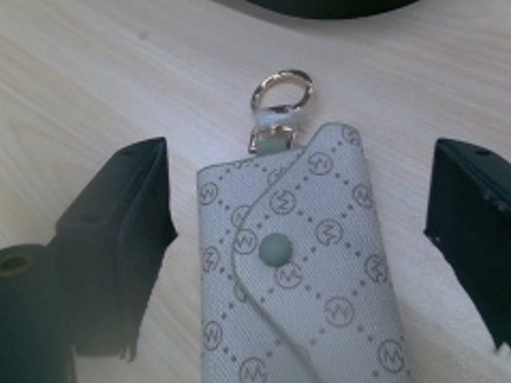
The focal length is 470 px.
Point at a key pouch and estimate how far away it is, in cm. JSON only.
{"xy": [300, 315], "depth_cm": 13.6}
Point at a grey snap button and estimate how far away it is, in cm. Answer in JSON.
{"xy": [274, 251], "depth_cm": 14.6}
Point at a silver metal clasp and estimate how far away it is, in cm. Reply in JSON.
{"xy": [274, 131], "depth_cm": 18.9}
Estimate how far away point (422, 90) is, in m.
0.193
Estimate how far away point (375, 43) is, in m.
0.210
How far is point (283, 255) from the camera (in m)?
0.145
